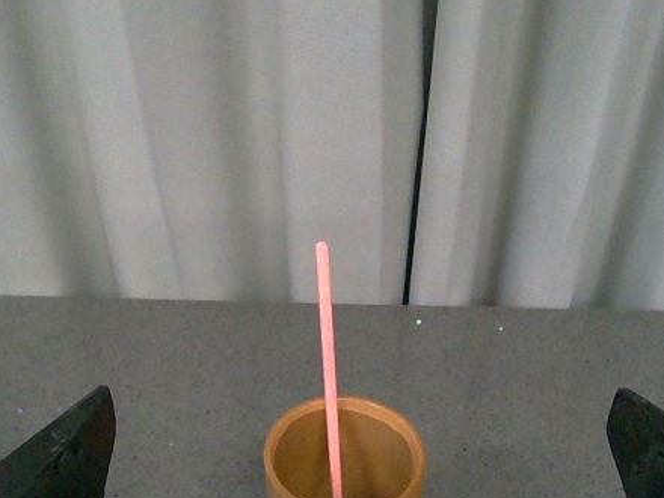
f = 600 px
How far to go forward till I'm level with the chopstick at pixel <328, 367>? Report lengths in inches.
about 6.7in
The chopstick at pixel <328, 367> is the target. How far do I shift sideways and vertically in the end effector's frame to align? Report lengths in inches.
right: 0.2in, down: 5.2in
